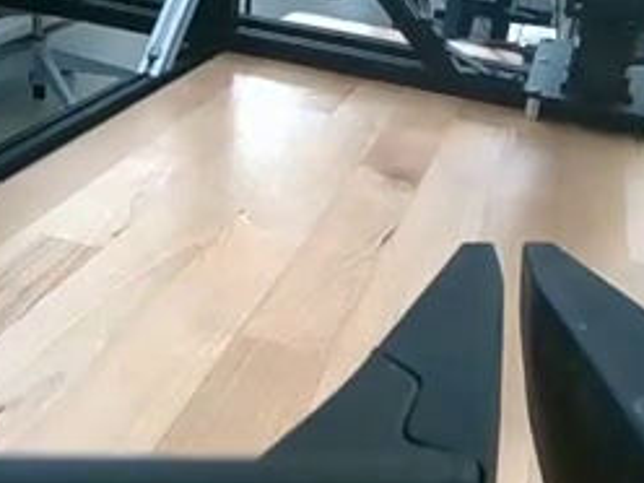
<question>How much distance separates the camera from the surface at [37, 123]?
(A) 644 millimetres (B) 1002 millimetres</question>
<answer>(A)</answer>
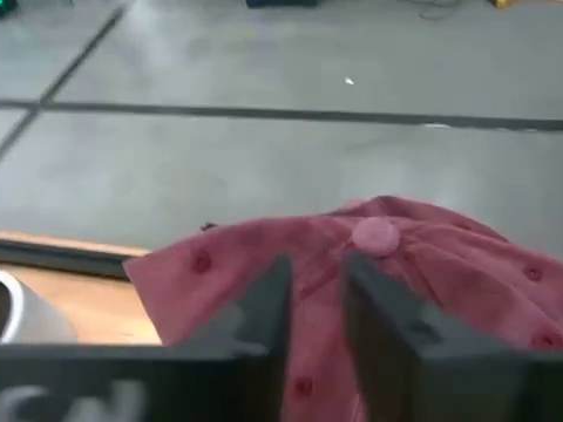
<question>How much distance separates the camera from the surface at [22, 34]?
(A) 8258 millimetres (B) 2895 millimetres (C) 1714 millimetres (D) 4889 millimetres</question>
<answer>(B)</answer>
